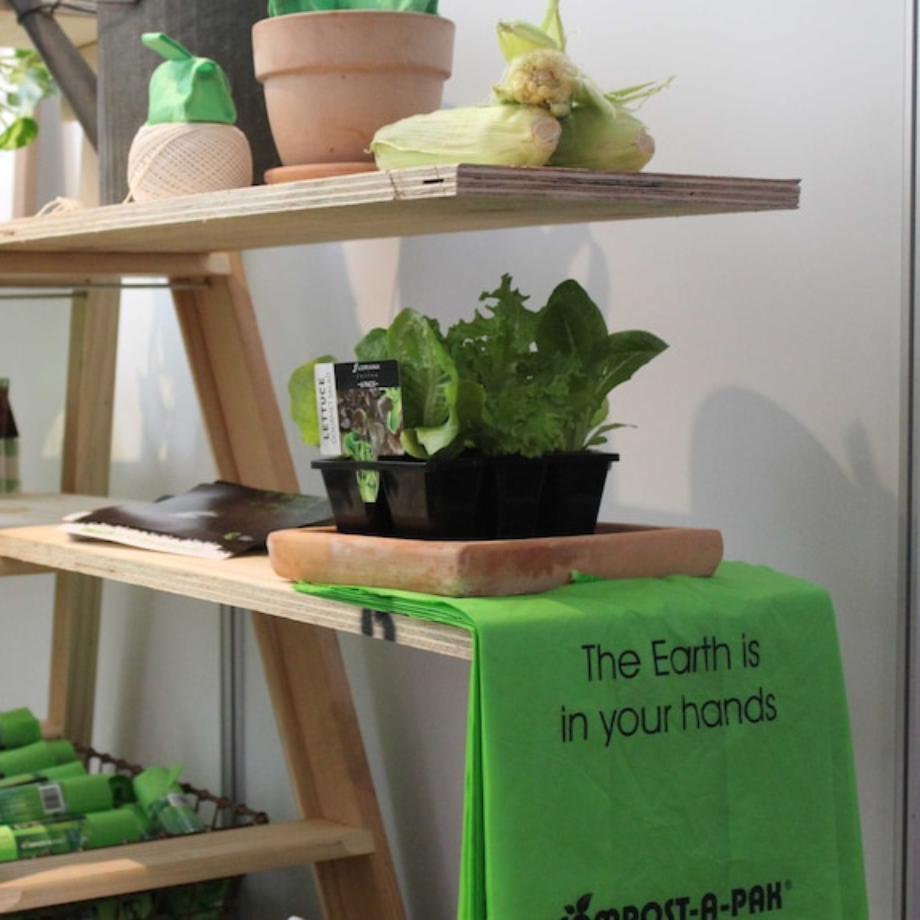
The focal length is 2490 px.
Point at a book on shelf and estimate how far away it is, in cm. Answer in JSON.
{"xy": [200, 519], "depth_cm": 254.5}
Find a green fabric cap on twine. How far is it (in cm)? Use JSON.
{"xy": [186, 87], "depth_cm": 238.5}
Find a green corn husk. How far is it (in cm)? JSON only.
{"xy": [469, 138], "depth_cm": 205.1}
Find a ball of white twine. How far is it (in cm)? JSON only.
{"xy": [188, 160], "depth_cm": 237.7}
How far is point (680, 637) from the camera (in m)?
2.013
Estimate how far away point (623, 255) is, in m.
2.549
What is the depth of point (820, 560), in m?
2.320
